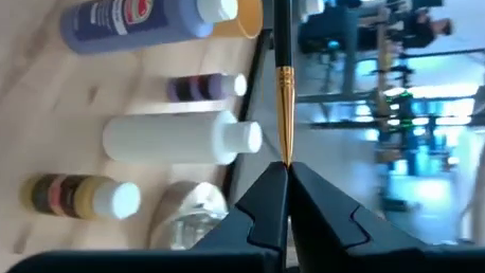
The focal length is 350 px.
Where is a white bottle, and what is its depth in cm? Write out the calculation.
Location: (203, 138)
Opposite edges: (182, 113), (182, 162)
Apparent span = 162 − 113 = 49 px
Actual span ≈ 4.5 cm
Depth = focal length × actual span / apparent span = 350 × 4.5 / 49 = 32.1 cm
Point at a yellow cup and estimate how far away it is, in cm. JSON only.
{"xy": [244, 28], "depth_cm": 45.2}
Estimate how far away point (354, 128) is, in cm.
402.9
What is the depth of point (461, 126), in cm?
404.0
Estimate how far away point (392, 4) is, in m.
4.034
